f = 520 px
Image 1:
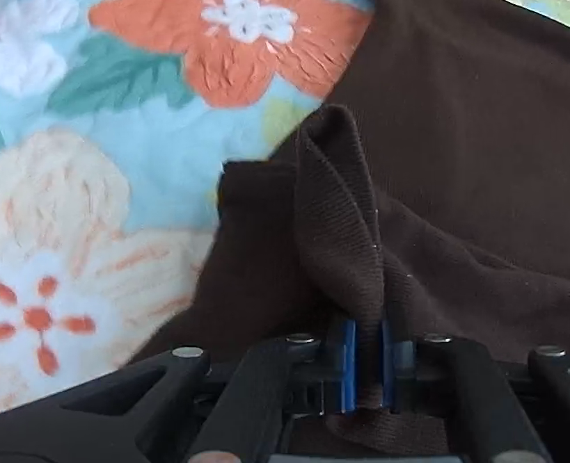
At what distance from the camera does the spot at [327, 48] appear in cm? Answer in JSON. {"value_cm": 31.1}
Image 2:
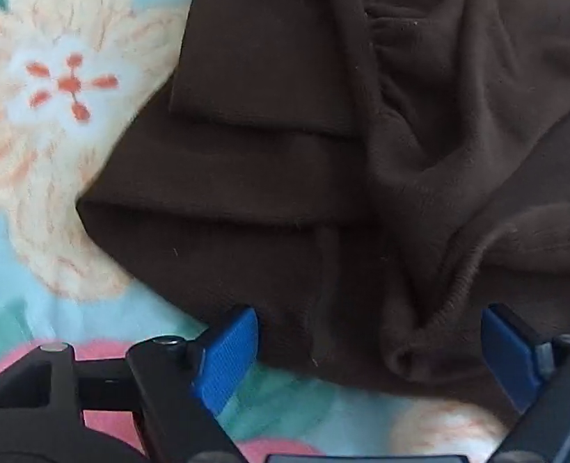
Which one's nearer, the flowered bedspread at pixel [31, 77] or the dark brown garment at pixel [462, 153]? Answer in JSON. {"value": "dark brown garment"}
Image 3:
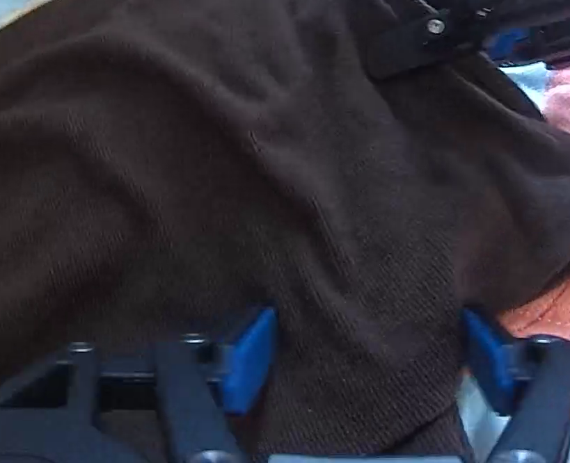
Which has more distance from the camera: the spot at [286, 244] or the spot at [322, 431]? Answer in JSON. {"value": "spot at [286, 244]"}
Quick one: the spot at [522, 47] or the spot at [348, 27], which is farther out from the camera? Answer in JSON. {"value": "spot at [348, 27]"}
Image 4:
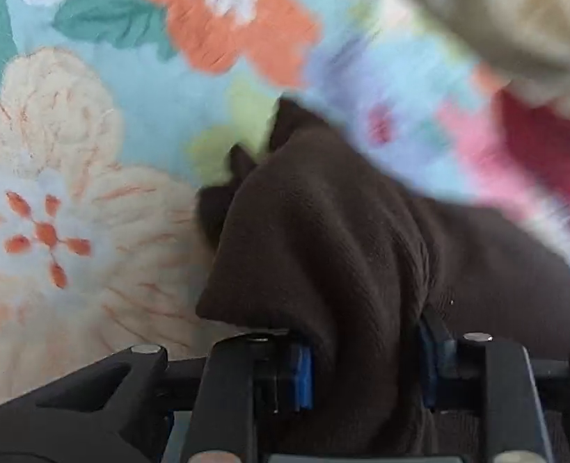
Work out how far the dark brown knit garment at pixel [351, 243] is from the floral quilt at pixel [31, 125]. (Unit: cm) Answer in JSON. {"value_cm": 14.3}
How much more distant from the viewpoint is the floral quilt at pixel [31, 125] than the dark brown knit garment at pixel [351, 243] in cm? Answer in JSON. {"value_cm": 6.1}
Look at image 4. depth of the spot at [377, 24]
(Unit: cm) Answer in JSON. {"value_cm": 48.3}
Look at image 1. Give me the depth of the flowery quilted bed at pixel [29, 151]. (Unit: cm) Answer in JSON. {"value_cm": 21.1}
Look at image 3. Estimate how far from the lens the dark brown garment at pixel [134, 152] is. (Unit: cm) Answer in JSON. {"value_cm": 18.2}
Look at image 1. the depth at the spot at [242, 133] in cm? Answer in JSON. {"value_cm": 25.1}
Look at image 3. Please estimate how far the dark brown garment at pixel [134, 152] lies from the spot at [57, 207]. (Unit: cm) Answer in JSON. {"value_cm": 3.5}
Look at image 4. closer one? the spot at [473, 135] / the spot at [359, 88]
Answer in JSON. {"value": "spot at [359, 88]"}
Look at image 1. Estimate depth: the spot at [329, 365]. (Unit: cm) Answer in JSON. {"value_cm": 10.8}
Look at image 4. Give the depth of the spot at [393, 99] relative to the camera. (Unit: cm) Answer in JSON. {"value_cm": 43.9}
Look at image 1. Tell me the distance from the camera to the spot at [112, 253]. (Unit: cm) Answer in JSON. {"value_cm": 20.1}
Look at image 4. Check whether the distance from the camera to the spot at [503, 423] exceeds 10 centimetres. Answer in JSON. {"value": false}
